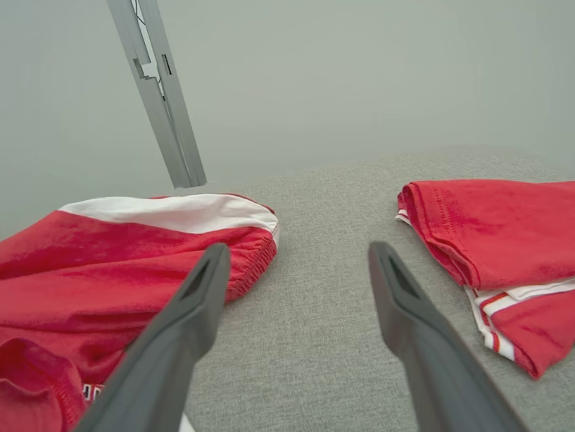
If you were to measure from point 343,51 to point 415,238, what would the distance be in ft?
1.617

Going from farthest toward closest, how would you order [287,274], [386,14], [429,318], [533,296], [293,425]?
[386,14]
[287,274]
[533,296]
[293,425]
[429,318]

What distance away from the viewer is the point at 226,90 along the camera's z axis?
682 mm

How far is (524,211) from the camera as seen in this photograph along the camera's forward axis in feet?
0.891

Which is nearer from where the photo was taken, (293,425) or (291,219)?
(293,425)

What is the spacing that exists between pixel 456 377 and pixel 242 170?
2.385 feet

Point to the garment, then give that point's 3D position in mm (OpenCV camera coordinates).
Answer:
[46,275], at (-157, 39, 222)

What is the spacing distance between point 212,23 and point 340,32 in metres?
0.234

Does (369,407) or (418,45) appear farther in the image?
(418,45)

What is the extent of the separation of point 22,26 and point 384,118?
0.696 m

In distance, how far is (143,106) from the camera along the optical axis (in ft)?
2.243

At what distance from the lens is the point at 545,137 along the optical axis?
2.582 ft

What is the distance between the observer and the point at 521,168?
403 millimetres

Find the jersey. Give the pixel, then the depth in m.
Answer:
(538, 235), 0.256 m

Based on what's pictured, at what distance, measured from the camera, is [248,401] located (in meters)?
0.194

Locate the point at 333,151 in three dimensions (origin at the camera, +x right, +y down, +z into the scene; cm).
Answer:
(10.2, -14.0, 76.5)

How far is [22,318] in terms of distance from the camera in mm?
188

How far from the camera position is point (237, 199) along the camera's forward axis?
27.2 cm

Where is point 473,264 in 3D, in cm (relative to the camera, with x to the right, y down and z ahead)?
(12.0, 3.1, 22.4)
